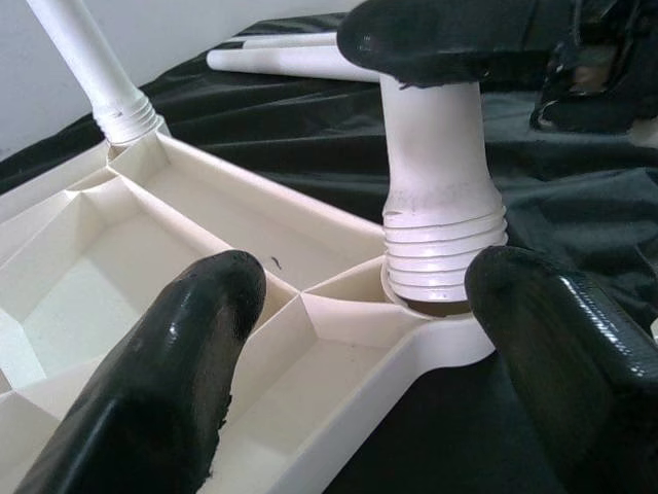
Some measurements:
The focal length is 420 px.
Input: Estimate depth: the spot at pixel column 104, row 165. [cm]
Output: Estimated at 29.7 centimeters.
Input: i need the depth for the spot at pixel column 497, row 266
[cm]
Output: About 8.8 centimeters.
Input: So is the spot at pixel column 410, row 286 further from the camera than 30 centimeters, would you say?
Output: no
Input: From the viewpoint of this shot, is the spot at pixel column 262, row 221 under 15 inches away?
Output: yes
